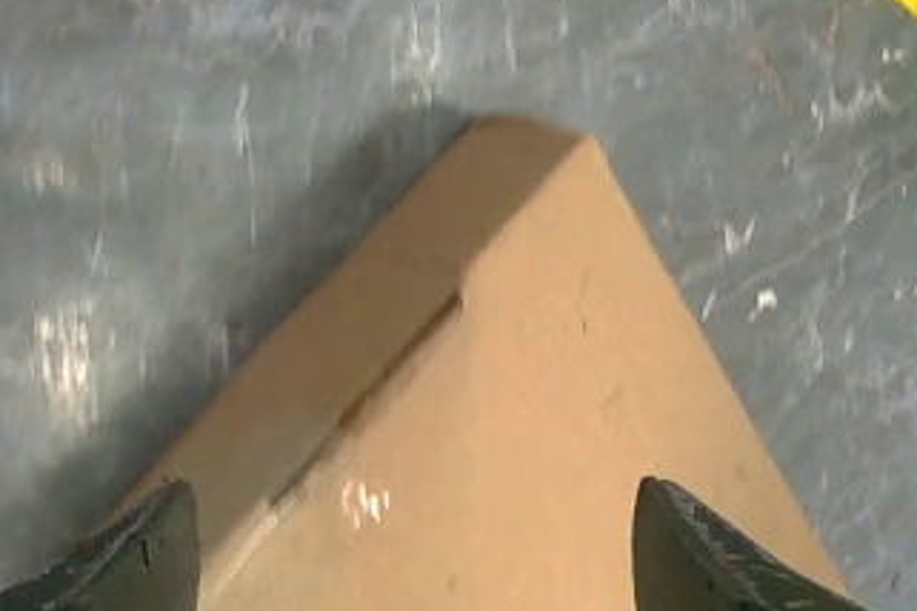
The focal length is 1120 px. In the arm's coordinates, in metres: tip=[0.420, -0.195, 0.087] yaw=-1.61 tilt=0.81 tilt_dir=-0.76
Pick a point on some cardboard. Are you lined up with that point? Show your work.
Cardboard: at (421, 466)
Going straight down, the gripper lands at: (183, 381)
Error right in the image ≈ 0.032 m
Error up in the image ≈ -0.014 m
Image right, in the arm's axes = (cos(yaw), sin(yaw)) = (cos(-1.61), sin(-1.61)) = (-0.039, -0.999)
Image up, in the arm's axes = (-sin(yaw), cos(yaw)) = (0.999, -0.039)
Move = error right × image right + error up × image up = 0.032 × (-0.039, -0.999) + (-0.014) × (0.999, -0.039) = (-0.015, -0.031) m
Goal = tip + move = (0.420, -0.195) + (-0.015, -0.031) = (0.405, -0.226) m
Length of the move = √((-0.015)² + (-0.031)²) = 0.034 m
Lined up (within 0.02 m)? 0.034 ≥ 0.02, so no
